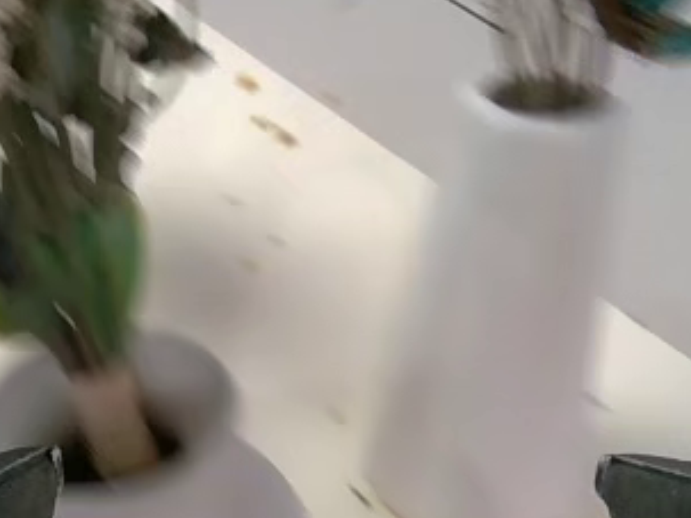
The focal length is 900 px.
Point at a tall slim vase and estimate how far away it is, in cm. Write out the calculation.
Position in the image: (482, 446)
Edges: (403, 313), (594, 329)
Apparent span = √((594 - 403)² + (329 - 313)²) = 192 px
True span ≈ 5.9 cm
Distance = focal length · true span / apparent span = 900 · 5.9 / 192 = 27.7 cm
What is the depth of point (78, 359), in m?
0.184
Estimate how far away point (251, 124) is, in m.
0.554
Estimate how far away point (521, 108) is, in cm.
23.8
